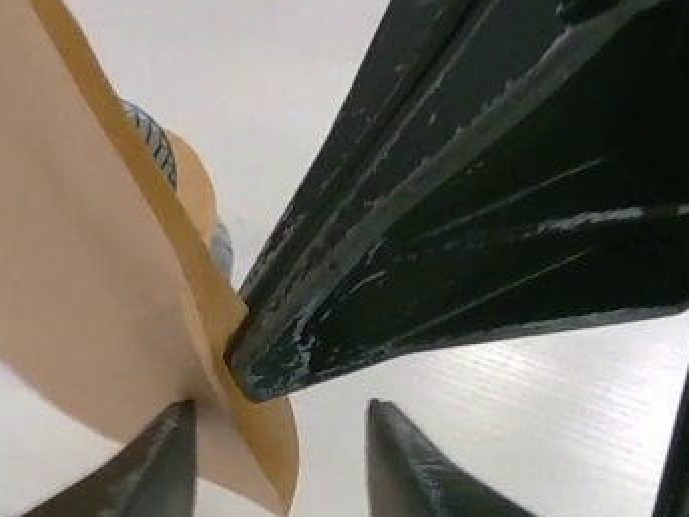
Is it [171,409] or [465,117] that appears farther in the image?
[171,409]

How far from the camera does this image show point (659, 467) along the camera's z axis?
0.487m

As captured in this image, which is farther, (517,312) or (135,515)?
(517,312)

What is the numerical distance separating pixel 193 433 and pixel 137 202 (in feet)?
0.142

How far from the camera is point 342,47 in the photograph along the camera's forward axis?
2.007ft

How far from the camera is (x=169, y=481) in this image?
111 mm

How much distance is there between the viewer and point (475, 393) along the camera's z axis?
1.673 feet

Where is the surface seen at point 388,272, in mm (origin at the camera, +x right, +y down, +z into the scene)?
(7, 2, 123)

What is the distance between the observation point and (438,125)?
105 mm

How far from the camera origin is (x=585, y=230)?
0.413 ft

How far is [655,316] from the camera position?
0.445ft

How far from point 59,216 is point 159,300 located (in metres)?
0.020

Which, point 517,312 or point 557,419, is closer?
point 517,312

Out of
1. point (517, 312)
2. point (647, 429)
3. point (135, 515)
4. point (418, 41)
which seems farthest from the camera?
point (647, 429)

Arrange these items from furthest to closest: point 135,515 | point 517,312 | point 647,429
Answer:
point 647,429
point 517,312
point 135,515

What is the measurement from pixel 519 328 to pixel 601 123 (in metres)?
0.035

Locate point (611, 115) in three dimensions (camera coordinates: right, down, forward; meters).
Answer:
(0.039, -0.021, 0.120)

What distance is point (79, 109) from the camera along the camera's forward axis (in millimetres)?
103

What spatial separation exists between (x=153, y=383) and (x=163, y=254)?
33 mm

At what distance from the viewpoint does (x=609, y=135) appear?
123 mm

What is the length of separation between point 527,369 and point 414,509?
0.439 m

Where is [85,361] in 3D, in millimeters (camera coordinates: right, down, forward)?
(-47, 19, 139)

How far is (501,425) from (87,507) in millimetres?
440
